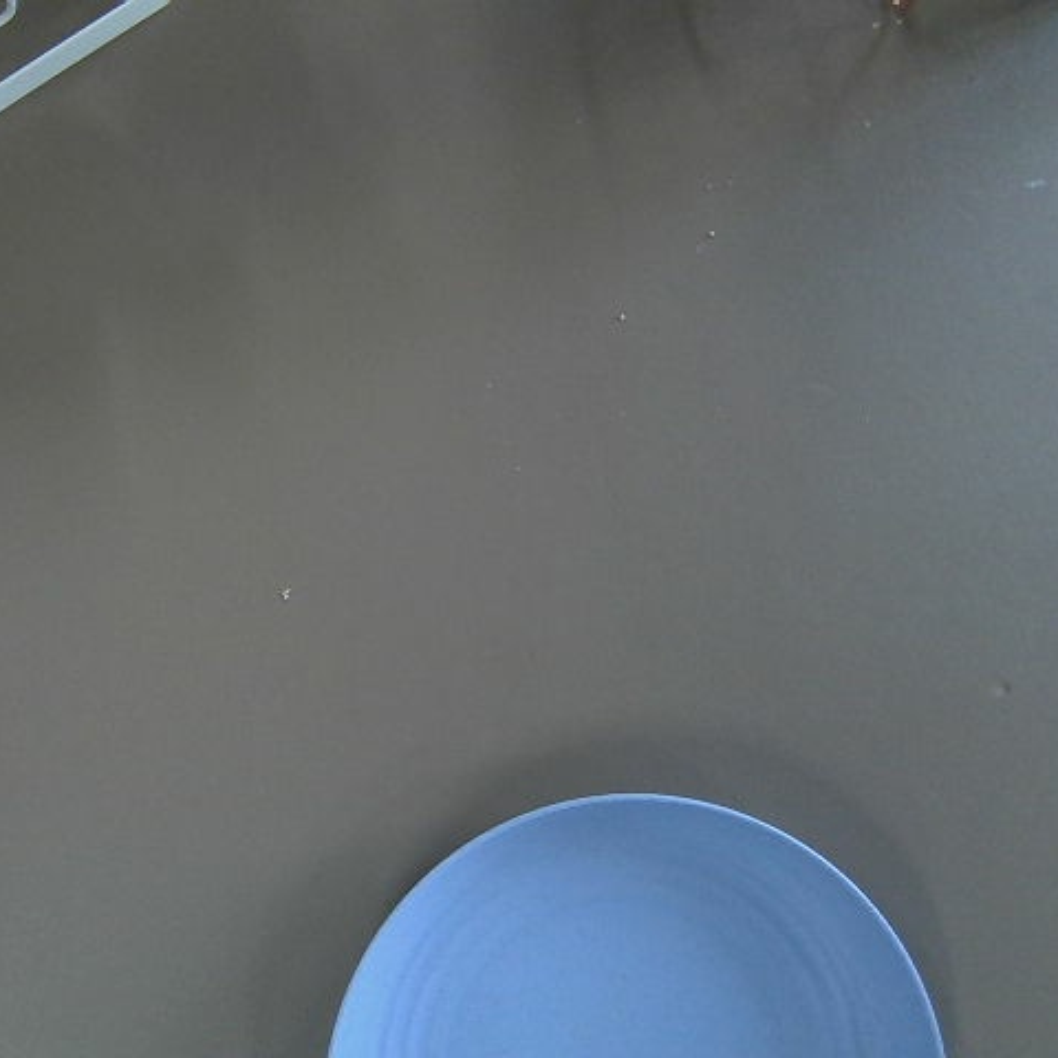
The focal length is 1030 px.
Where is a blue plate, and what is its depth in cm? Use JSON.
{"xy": [644, 937], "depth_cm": 39.1}
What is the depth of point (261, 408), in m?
0.405
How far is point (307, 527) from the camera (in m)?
0.403
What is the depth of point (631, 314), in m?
0.406
